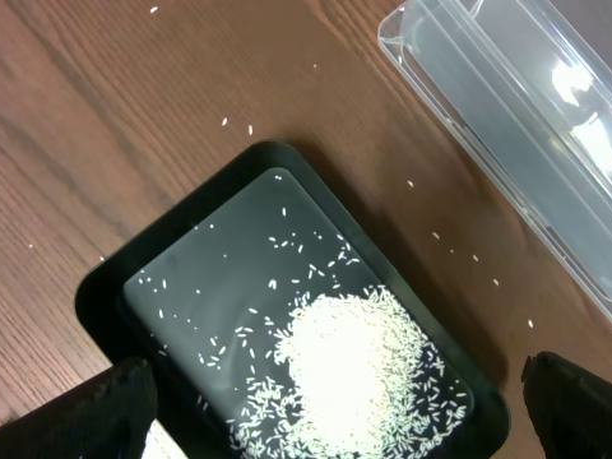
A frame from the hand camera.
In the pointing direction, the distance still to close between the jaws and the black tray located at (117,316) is 17.8 centimetres.
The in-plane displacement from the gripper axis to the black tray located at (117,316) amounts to 16.4 centimetres to the left and 12.3 centimetres down.
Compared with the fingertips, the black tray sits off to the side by 16.4 centimetres to the left.
